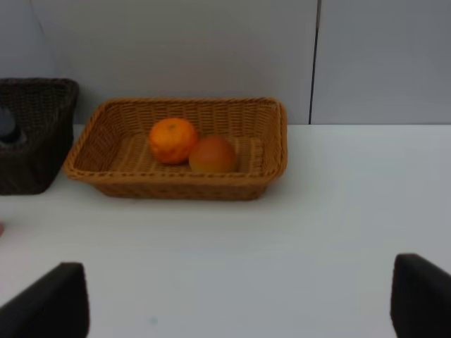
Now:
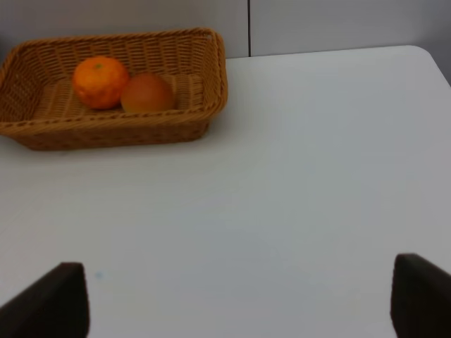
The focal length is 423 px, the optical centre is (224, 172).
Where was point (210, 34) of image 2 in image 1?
[274, 103]
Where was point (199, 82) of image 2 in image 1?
[260, 145]
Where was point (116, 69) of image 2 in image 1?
[188, 130]
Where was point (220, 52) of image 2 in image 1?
[282, 121]
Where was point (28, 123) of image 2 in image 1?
[108, 174]
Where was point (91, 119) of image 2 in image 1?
[163, 175]
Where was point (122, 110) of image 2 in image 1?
[189, 168]
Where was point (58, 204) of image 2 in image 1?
[124, 249]
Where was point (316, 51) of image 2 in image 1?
[375, 123]
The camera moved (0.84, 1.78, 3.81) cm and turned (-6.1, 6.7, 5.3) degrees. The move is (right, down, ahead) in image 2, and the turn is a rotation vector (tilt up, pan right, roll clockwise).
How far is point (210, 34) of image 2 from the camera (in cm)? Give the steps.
Match in image 1: (274, 103)
Lens distortion: small
Without the rotation = (274, 103) rotated by (6.1, -6.7, -5.3) degrees = (216, 54)
Disparity in y = 54 - 34 = 20 px
Pixels from centre = 54 - 172 = -118 px
Depth = (focal length · move down - pixels from centre · move ahead) / disparity = (423 · 1.78 - (-118) · 3.81) / 20 = (752.94 - (-449.58)) / 20 = 1202.52 / 20 = 60.1 cm
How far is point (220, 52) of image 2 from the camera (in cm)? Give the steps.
Match in image 1: (282, 121)
Lens distortion: small
Without the rotation = (282, 121) rotated by (6.1, -6.7, -5.3) degrees = (226, 72)
Disparity in y = 72 - 52 = 20 px
Pixels from centre = 72 - 172 = -100 px
Depth = (focal length · move down - pixels from centre · move ahead) / disparity = (423 · 1.78 - (-100) · 3.81) / 20 = (752.94 - (-381)) / 20 = 1133.94 / 20 = 56.7 cm
